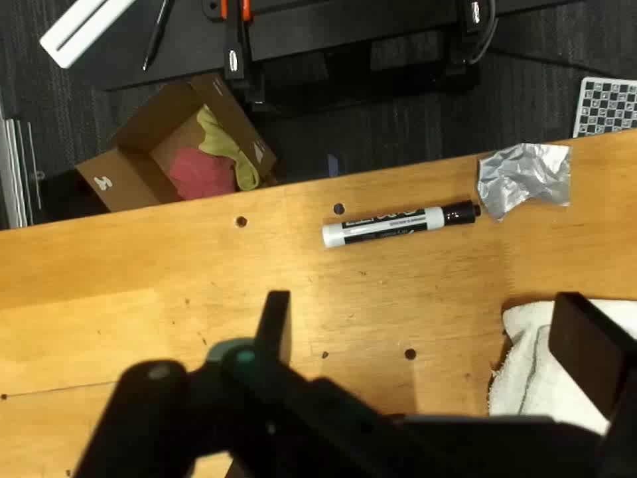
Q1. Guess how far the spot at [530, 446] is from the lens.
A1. Somewhere near 87 millimeters.

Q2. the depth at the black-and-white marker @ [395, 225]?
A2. 367 millimeters.

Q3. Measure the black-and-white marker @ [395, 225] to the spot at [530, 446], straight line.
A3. Roughly 284 millimeters.

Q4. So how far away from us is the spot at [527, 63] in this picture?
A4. 1147 millimeters, roughly.

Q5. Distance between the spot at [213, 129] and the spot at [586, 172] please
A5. Somewhere around 984 millimeters.

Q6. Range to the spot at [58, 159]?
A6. It's roughly 1302 millimeters from the lens.

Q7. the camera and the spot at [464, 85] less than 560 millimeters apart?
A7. no

